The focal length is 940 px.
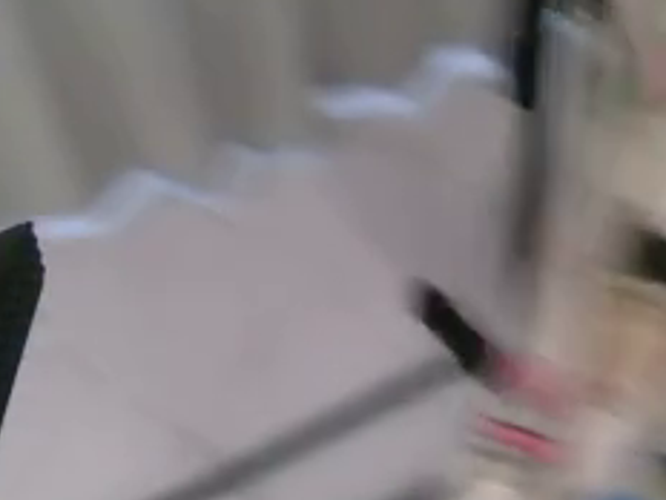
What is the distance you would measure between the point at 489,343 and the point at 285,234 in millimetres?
368

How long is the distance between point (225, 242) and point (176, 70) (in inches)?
10.17

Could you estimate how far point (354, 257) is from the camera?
1349 mm

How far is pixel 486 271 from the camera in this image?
1308mm

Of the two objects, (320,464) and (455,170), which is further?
(455,170)

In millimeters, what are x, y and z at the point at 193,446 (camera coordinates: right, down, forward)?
(-167, 239, 1120)

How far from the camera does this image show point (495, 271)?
130.3 cm

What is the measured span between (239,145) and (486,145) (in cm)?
39.8

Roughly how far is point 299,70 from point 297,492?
65.8 cm

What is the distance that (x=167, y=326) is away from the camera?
1.271m

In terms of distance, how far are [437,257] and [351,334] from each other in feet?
0.617

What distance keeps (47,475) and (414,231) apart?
616 mm

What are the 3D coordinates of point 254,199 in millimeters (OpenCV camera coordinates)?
(-122, -76, 1455)

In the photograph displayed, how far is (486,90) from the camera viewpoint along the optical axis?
1.626 meters

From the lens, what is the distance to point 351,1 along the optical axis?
1.465 metres

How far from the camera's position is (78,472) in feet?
3.620

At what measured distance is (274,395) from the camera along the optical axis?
1169mm

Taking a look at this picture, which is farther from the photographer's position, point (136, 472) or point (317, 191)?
point (317, 191)

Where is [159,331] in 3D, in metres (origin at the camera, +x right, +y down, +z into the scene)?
(-0.235, 0.113, 1.263)

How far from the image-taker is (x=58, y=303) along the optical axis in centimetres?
130.3
